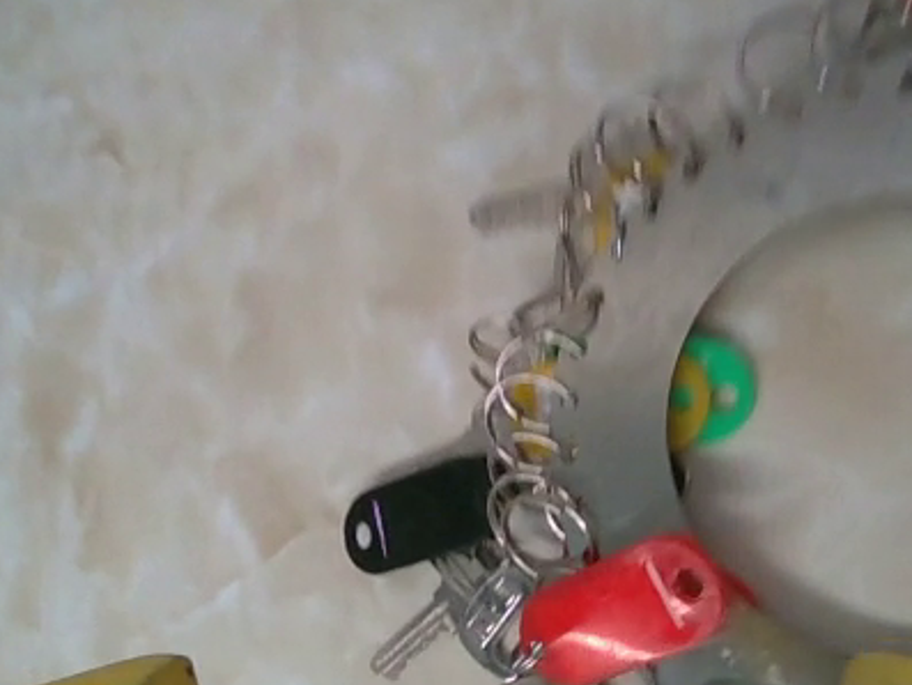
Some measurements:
Question: Taking error as where the robot ended minus where it should be, in image x increasing rightward: if it should be at the black tag located at (419, 520) but ended at the red tag located at (619, 610), is the error positive or negative?
a: negative b: positive
Answer: b

Question: Tracing a straight line with your finger from the red tag located at (619, 610) toward the black tag located at (419, 520), do you move right or left?
a: right b: left
Answer: b

